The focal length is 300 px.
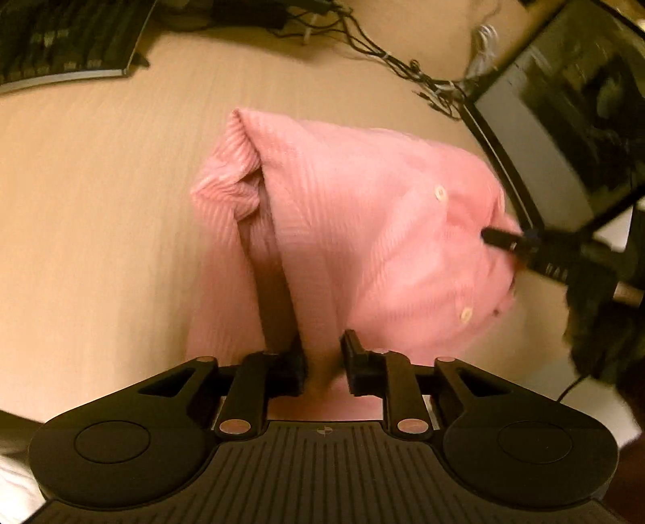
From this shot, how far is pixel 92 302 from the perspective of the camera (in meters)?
0.132

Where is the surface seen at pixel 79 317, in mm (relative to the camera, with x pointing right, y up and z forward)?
(-136, -28, 124)

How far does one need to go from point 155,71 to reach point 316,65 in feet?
0.730

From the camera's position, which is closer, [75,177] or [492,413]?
[492,413]

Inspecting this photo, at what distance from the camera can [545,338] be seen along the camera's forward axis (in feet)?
1.039

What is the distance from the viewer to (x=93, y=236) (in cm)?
14.6

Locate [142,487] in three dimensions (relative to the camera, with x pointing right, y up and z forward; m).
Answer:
(-0.035, -0.042, 0.038)

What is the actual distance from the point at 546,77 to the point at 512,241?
1.301 feet

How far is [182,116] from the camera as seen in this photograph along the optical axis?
215mm

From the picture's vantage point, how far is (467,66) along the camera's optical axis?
487 mm

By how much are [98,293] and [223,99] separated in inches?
8.17

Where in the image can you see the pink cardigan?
(363,226)

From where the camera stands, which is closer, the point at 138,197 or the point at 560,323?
the point at 138,197

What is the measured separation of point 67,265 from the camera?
0.428 feet

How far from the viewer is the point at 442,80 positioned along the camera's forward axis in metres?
0.501

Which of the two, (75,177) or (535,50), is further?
(535,50)

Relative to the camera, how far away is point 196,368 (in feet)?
0.283

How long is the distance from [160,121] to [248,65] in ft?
0.490
